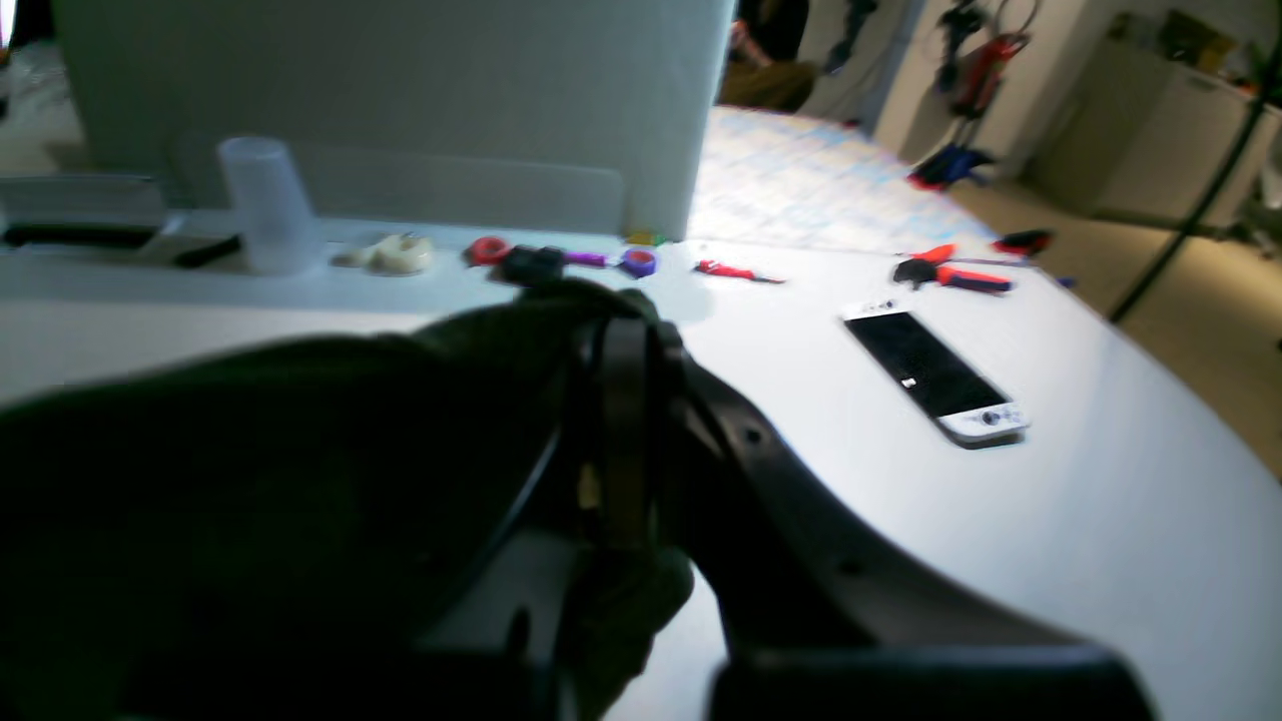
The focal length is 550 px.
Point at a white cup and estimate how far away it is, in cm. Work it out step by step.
Location: (265, 204)
Opposite edges: (251, 136), (290, 275)
Span in the image = √((290 − 251)² + (275 − 136)²) = 144 px
Real span ≈ 14.6 cm
Depth = focal length × real span ÷ span in the image = 550 × 14.6 ÷ 144 = 55.8 cm
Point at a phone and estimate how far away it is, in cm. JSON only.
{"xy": [931, 375], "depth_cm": 62.7}
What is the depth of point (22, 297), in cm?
49.7
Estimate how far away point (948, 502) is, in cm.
50.0
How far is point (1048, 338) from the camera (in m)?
0.762
